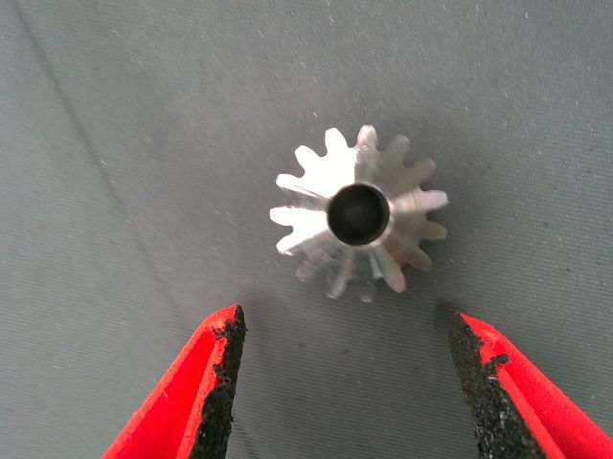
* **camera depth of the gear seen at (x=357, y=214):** 9 cm
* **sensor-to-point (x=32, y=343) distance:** 12 cm
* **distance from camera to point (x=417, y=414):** 12 cm
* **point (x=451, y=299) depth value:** 11 cm
